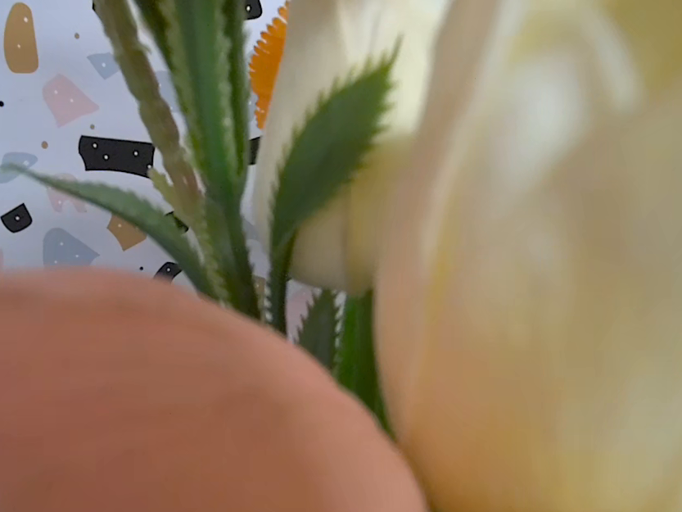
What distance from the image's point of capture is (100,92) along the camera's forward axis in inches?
13.24

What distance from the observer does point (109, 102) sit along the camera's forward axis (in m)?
0.342

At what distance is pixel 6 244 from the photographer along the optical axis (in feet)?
1.100

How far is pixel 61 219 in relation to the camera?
0.351m
